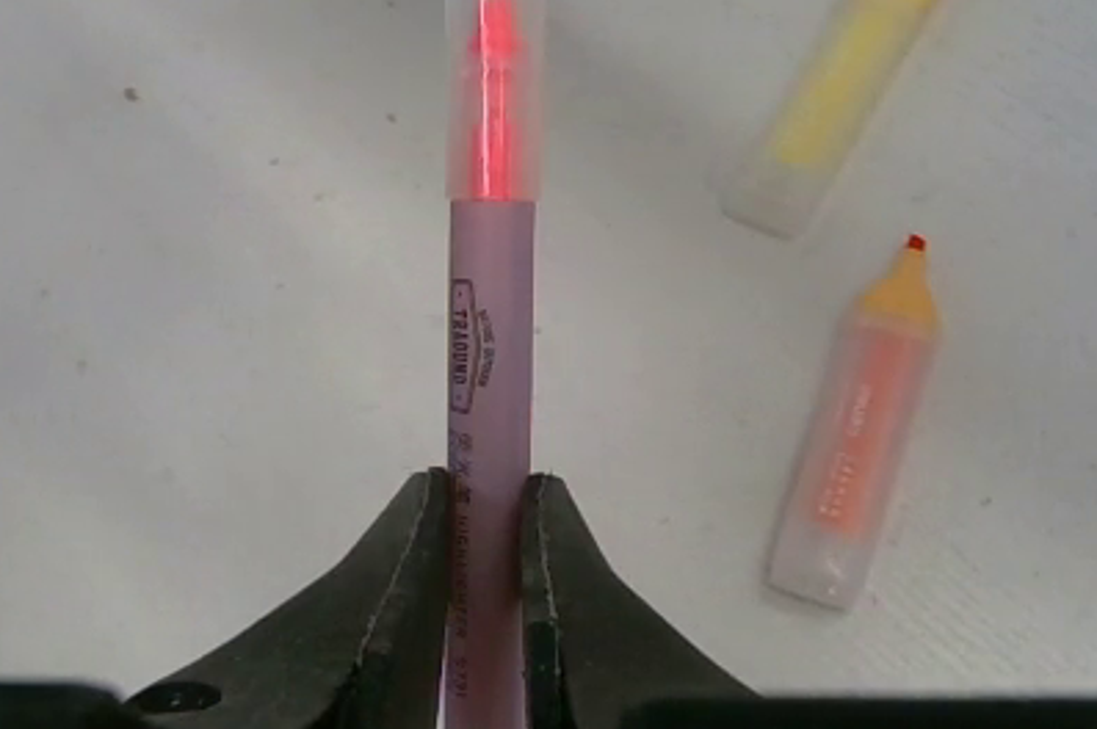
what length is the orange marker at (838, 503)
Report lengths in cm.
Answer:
It's 10.3cm long.
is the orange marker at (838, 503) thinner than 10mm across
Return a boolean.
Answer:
false
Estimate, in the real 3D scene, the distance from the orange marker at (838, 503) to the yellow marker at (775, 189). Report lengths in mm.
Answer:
Roughly 94mm.
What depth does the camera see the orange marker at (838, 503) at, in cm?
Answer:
Approximately 27.3cm.
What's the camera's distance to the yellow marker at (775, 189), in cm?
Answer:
That's 31.0cm.
